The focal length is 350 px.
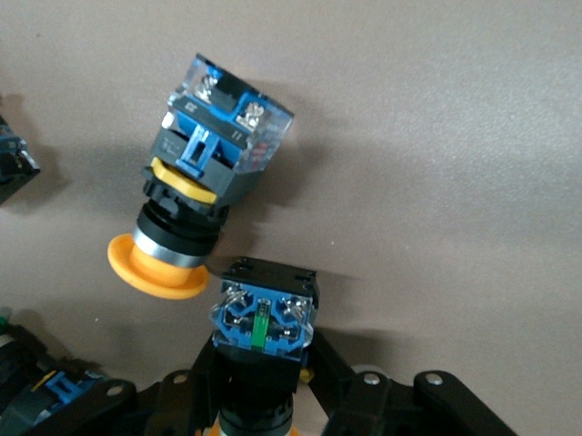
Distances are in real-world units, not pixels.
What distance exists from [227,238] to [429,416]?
9.6cm

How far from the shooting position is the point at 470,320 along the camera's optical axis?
0.14 m

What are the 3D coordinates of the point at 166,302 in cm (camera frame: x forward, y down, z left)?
(16.0, 3.8, 5.8)

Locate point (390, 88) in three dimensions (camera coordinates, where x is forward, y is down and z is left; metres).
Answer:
(0.128, -0.048, -0.035)

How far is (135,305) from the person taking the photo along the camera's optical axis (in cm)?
16.3

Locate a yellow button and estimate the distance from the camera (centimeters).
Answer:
(261, 337), 12.0 centimeters

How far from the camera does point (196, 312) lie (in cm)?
15.8

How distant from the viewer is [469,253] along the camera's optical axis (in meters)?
0.13

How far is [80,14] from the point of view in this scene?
0.466 ft

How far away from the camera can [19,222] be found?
0.542 ft

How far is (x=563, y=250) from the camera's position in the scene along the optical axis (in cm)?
12.7

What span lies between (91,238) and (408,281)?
0.462 ft

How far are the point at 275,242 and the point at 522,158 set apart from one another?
0.10m

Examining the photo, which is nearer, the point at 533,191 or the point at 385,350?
the point at 533,191

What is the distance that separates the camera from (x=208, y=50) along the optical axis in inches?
5.35

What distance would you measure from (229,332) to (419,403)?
0.06 metres

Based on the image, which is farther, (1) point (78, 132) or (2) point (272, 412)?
(1) point (78, 132)
